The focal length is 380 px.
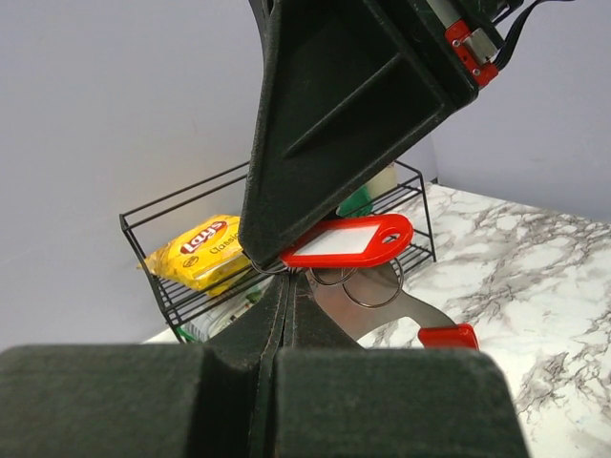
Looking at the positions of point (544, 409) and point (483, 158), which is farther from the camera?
point (483, 158)

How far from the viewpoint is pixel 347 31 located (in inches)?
4.83

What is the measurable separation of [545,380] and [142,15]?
72.0 cm

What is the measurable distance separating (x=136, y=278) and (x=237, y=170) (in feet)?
0.860

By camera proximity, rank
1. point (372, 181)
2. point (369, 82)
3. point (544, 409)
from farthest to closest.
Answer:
point (372, 181) > point (544, 409) > point (369, 82)

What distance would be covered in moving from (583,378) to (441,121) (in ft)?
1.438

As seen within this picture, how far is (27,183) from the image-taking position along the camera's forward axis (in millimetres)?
534

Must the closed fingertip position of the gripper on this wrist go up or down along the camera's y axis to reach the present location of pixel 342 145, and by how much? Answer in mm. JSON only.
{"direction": "up", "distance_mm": 48}

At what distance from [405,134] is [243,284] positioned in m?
0.415

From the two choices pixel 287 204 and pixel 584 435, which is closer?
pixel 287 204

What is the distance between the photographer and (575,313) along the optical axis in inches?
19.10

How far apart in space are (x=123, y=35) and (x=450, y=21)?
58.0 cm

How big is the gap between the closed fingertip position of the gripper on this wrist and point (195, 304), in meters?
0.422

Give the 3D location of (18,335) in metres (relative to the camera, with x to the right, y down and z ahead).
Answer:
(-0.459, 0.162, 0.586)

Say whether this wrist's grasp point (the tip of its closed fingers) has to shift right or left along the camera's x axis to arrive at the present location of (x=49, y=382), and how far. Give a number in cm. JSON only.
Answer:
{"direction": "left", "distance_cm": 1.6}

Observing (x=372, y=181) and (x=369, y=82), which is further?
(x=372, y=181)

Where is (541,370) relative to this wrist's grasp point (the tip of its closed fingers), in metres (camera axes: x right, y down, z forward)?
(0.278, 0.141, 0.281)

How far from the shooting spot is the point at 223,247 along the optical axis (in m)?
0.531

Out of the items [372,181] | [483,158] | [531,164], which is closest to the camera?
[372,181]

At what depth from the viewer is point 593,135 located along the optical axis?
621mm

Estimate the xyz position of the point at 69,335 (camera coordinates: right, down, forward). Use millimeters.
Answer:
(-404, 172, 625)

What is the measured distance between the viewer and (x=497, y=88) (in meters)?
0.724

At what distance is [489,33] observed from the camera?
0.108 metres

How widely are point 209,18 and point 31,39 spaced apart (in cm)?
24.7

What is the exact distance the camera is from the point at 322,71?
0.123 metres

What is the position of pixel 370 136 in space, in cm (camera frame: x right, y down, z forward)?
(2.1, -3.2, 12.5)

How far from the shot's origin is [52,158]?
540 millimetres
